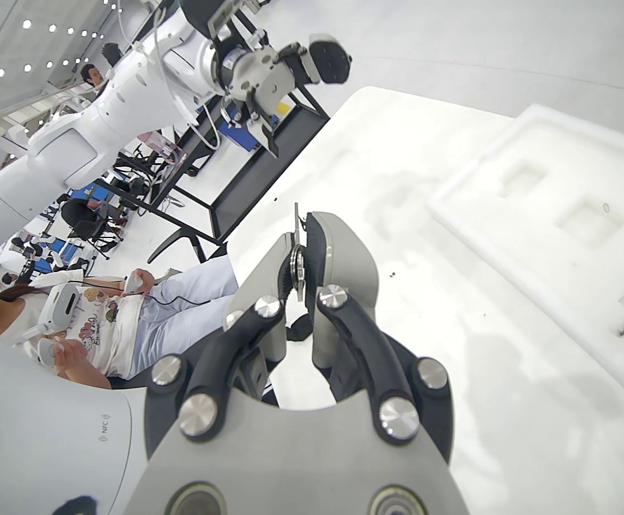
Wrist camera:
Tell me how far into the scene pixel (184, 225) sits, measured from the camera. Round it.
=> Maybe 44 inches.
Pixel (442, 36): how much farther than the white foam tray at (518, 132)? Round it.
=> That's about 44 inches.
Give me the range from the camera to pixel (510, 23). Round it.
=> Roughly 46 inches from the viewpoint.
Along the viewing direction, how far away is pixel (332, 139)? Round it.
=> I'd say 27 inches.
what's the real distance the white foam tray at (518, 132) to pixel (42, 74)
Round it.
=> Looks like 291 inches.
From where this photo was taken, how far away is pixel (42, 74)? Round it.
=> Pixel (42, 74) sits about 167 inches away.
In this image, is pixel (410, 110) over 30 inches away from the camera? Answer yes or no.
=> no
